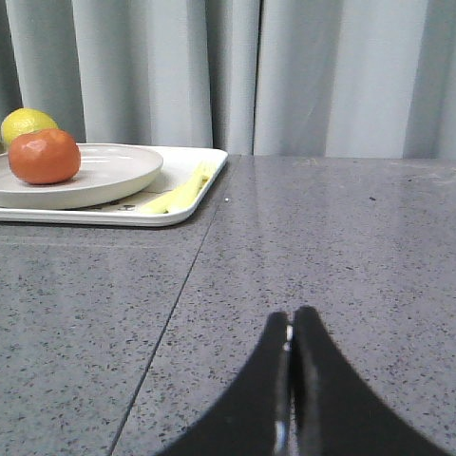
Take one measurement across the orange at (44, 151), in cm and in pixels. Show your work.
Real span: about 5.9 cm
Edge pixels: (44, 129), (44, 183)
Span in the image = 183 - 129 = 54 px
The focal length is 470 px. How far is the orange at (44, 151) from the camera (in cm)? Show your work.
Distance from the camera = focal length * real span / span in the image = 470 * 5.9 / 54 = 51.4 cm
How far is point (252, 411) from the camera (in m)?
0.07
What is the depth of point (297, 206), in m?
0.50
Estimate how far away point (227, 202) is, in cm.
50.9
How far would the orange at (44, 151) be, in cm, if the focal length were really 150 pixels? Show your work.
Distance from the camera = focal length * real span / span in the image = 150 * 5.9 / 54 = 16.4 cm
